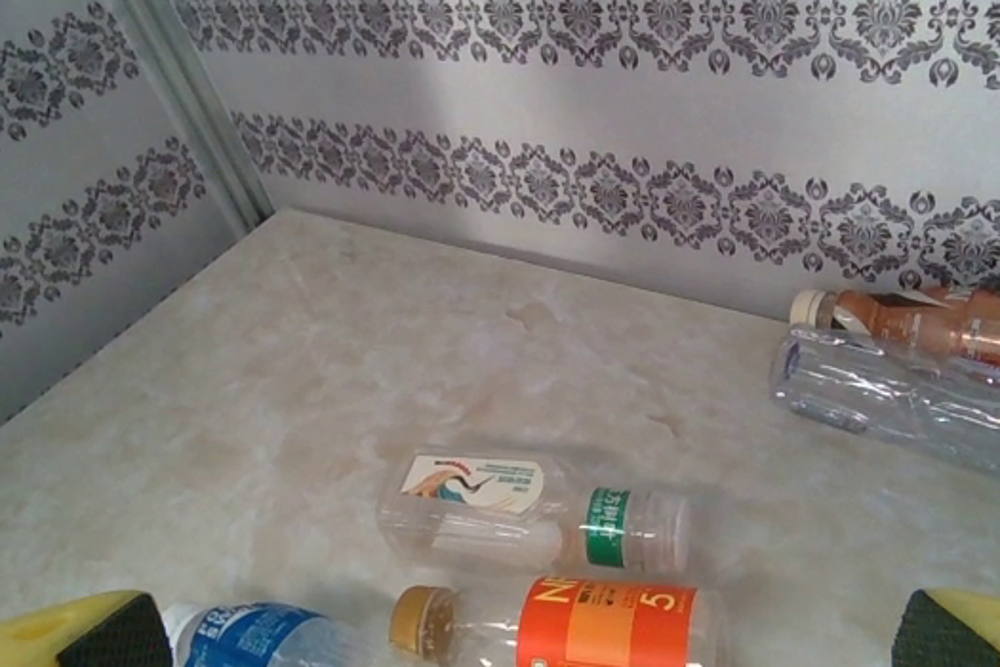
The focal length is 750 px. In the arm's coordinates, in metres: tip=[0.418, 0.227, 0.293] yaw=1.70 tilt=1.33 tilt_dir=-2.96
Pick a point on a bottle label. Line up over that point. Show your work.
Bottle label: at (602, 646)
Going straight down, the gripper lands: below the picture
Gap right in the picture ≈ -0.016 m
Gap up in the picture ≈ 0.112 m
Picture right, in the arm's axes = (cos(yaw), sin(yaw)) = (cos(1.70), sin(1.70)) = (-0.129, 0.992)
Picture up, in the arm's axes = (-sin(yaw), cos(yaw)) = (-0.992, -0.129)
Move = gap right × picture right + gap up × picture up = -0.016 × (-0.129, 0.992) + 0.112 × (-0.992, -0.129) = (-0.109, -0.030) m
Target = tip + move = (0.418, 0.227) + (-0.109, -0.030) = (0.309, 0.197) m
Distance to move = √((-0.109)² + (-0.030)²) = 0.113 m
Lined up before moving (within 0.02 m)? 0.113 ≥ 0.02, so no
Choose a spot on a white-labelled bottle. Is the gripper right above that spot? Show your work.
White-labelled bottle: at (515, 509)
Going straight down, the gripper lands: below the picture
Gap right in the picture ≈ -0.054 m
Gap up in the picture ≈ 0.189 m
Picture right, in the arm's axes = (cos(yaw), sin(yaw)) = (cos(1.70), sin(1.70)) = (-0.129, 0.992)
Picture up, in the arm's axes = (-sin(yaw), cos(yaw)) = (-0.992, -0.129)
Move = gap right × picture right + gap up × picture up = -0.054 × (-0.129, 0.992) + 0.189 × (-0.992, -0.129) = (-0.181, -0.078) m
Target = tip + move = (0.418, 0.227) + (-0.181, -0.078) = (0.237, 0.149) m
Distance to move = √((-0.181)² + (-0.078)²) = 0.197 m
Lined up (within 0.02 m)? 0.197 ≥ 0.02, so no
